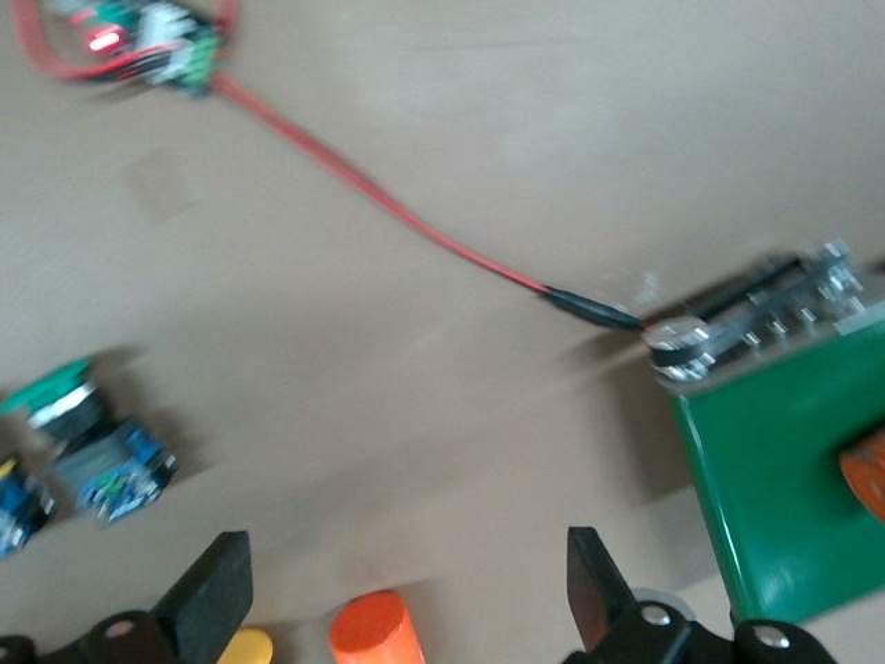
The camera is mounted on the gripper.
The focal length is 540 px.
Query: How far from the tips of my gripper is the orange cylinder located at (374,632)? No need to be exact. Reply in plain English.
Result: Measured at the fingertips, my distance to the orange cylinder located at (374,632) is 17 cm.
